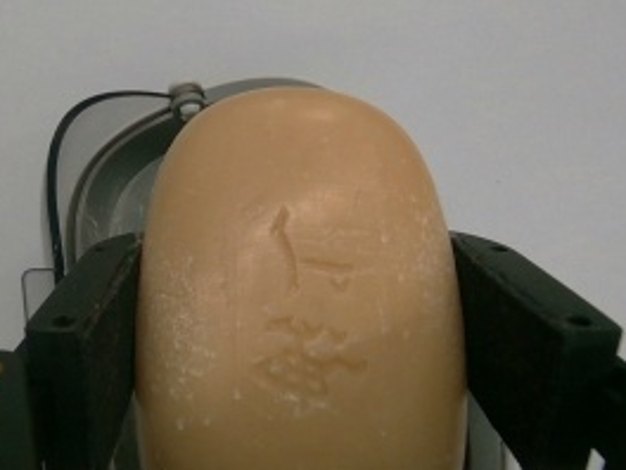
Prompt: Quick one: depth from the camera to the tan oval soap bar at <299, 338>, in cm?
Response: 7.5 cm.

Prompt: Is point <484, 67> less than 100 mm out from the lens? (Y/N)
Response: N

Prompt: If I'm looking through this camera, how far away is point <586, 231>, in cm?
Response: Depth: 19.6 cm.

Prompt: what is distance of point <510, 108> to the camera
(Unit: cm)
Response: The depth is 21.7 cm.

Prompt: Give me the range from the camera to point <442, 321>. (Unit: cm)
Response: I'd estimate 8.4 cm.

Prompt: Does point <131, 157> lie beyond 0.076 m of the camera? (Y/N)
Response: Y

